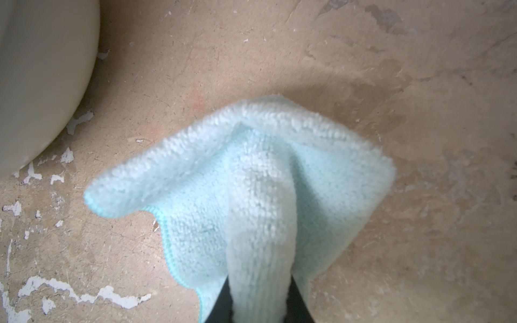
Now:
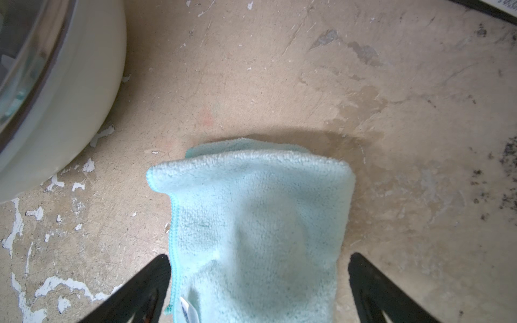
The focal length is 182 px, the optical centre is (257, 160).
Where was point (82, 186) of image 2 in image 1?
[61, 179]
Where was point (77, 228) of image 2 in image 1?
[58, 225]
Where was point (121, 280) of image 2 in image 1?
[108, 281]
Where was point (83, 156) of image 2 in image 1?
[61, 145]
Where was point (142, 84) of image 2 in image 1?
[123, 62]
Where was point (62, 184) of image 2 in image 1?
[39, 176]
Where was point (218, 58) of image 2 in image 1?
[209, 29]
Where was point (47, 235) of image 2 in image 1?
[26, 232]
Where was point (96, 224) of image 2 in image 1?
[78, 221]
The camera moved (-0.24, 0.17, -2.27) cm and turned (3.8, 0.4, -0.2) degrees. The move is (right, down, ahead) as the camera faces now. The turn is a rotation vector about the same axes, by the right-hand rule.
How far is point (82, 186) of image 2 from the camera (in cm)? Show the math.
In image 1: (61, 179)
Lens distortion: small
Corrected for the turn = (61, 179) rotated by (-3.8, -0.4, 0.2) degrees = (56, 191)
Shift in x = 56 − 82 = -26 px
Pixels from centre = 56 − 257 = -201 px
Depth = (focal length × move right − pixels from centre × move ahead) ÷ shift = (182 × (-0.24) − (-201) × (-2.27)) ÷ (-26) = (-43.68 − 456.27) ÷ (-26) = -499.95 ÷ (-26) = 19.2 cm
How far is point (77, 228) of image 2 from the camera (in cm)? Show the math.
In image 1: (58, 225)
Lens distortion: small
Corrected for the turn = (58, 225) rotated by (-3.8, -0.4, 0.2) degrees = (50, 239)
Shift in x = 50 − 77 = -27 px
Pixels from centre = 50 − 257 = -207 px
Depth = (focal length × move right − pixels from centre × move ahead) ÷ shift = (182 × (-0.24) − (-207) × (-2.27)) ÷ (-27) = (-43.68 − 469.89) ÷ (-27) = -513.57 ÷ (-27) = 19.0 cm
